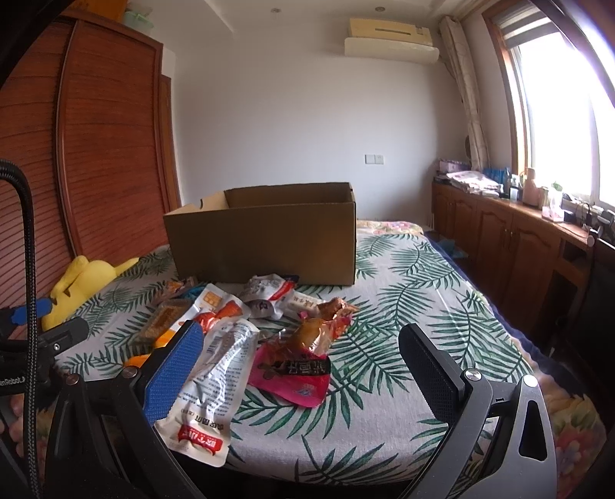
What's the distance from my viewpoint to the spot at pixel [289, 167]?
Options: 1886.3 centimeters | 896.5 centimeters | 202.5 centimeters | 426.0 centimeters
202.5 centimeters
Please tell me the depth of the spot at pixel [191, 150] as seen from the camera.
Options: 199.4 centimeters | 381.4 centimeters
199.4 centimeters
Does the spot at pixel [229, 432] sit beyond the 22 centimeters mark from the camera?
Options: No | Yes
No
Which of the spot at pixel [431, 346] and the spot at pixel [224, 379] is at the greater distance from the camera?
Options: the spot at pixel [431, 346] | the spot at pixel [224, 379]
the spot at pixel [224, 379]
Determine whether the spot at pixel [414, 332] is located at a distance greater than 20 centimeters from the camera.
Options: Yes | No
No
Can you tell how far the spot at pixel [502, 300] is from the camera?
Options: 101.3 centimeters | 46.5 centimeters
101.3 centimeters
